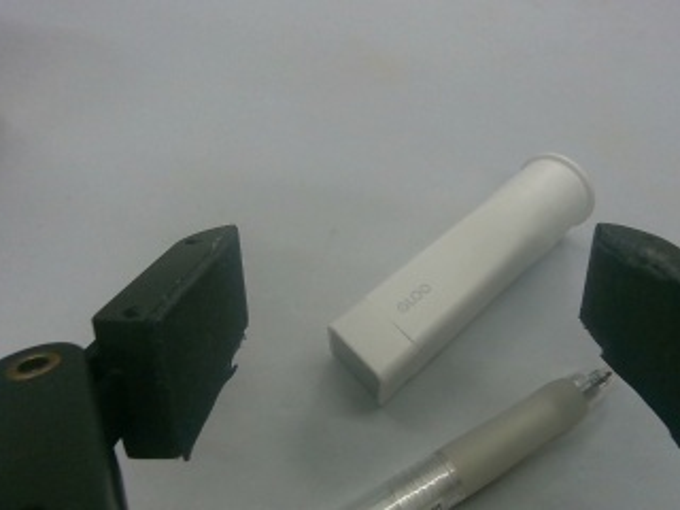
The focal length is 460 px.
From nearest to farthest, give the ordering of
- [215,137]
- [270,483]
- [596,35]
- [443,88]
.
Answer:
[270,483]
[215,137]
[443,88]
[596,35]

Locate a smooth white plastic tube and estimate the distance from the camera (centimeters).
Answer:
(464, 277), 11.8 centimeters

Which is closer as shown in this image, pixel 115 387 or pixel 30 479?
pixel 30 479

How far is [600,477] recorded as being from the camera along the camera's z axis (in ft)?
0.347

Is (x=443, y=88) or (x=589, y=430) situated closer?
(x=589, y=430)

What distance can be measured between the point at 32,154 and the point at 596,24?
0.263 m

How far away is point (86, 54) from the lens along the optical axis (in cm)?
20.5

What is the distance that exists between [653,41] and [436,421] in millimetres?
230

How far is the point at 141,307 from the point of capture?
71 millimetres

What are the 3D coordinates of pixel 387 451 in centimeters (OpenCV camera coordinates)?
(1.2, 4.7, 11.0)

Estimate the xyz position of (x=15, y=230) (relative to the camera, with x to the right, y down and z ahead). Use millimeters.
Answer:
(-98, -7, 149)

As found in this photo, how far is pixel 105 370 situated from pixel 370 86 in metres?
0.160

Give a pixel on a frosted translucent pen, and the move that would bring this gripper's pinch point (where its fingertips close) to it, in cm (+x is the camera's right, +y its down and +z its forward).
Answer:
(485, 451), offset (1.5, 3.7, -0.7)

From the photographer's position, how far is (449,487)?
102mm

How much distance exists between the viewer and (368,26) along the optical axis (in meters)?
0.223

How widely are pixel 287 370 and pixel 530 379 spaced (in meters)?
0.065

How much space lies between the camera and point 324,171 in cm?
16.6

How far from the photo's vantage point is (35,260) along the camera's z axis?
14.3 centimetres

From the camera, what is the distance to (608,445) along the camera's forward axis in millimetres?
110
